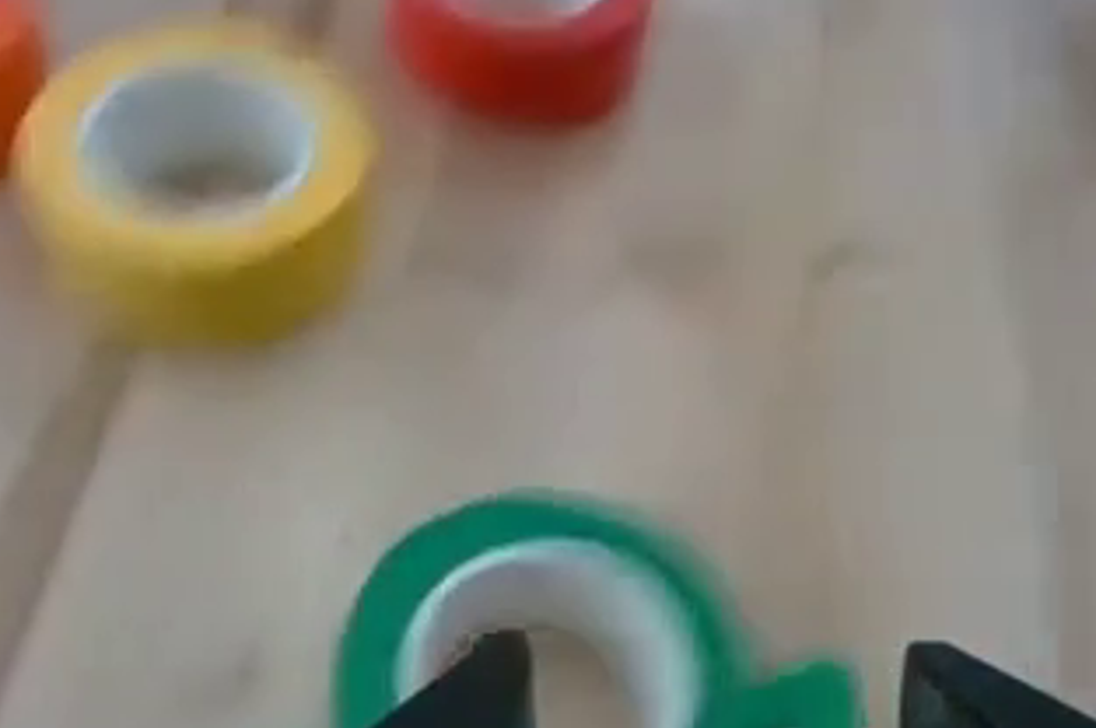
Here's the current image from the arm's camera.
In this image, is the roll at x=194, y=134 narrower than 0.1 meters?
yes
How far off is the roll at x=194, y=134 from whoever took this picture?
~0.22 meters
